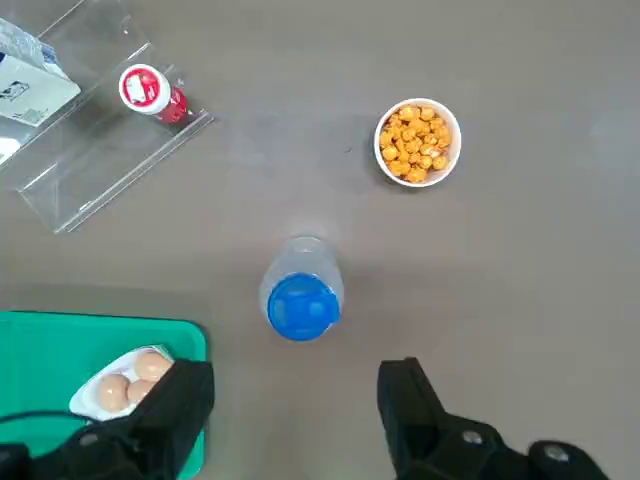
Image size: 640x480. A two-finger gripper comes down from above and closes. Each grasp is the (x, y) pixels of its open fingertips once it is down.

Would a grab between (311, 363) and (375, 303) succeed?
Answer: No

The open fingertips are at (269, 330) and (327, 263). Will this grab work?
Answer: Yes

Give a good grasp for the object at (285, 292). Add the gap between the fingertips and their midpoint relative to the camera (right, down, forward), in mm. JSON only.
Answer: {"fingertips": [[256, 291], [346, 302]], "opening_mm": 90, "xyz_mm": [-22, 53, 385]}

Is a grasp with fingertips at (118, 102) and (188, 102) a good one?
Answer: Yes

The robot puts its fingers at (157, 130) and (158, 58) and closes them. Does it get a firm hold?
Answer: Yes

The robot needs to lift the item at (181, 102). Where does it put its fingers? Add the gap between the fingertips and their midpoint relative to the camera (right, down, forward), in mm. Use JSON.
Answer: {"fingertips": [[139, 121], [167, 67]], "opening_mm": 75, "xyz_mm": [-214, -188, 484]}

